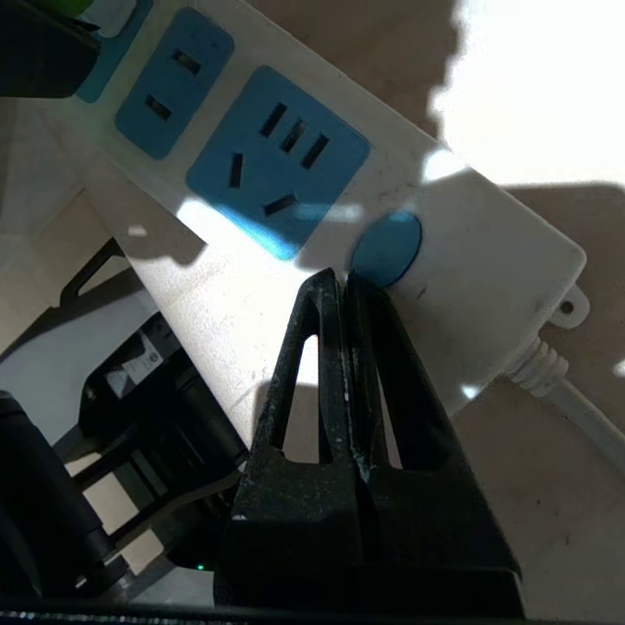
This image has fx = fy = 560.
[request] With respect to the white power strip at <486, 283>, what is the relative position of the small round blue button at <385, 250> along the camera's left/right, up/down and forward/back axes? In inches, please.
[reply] Left by 0.8in, then up by 0.3in, then forward by 0.3in.
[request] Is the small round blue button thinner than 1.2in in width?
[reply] Yep.
